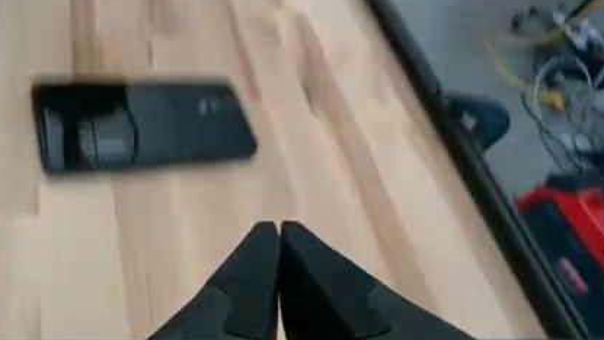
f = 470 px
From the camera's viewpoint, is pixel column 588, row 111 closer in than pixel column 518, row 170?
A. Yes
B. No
B. No
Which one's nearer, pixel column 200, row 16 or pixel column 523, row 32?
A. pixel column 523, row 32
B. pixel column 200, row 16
B. pixel column 200, row 16
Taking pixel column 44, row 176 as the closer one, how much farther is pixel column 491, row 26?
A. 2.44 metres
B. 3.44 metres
A. 2.44 metres
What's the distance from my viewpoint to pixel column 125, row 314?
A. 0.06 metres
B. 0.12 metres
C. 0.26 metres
C. 0.26 metres
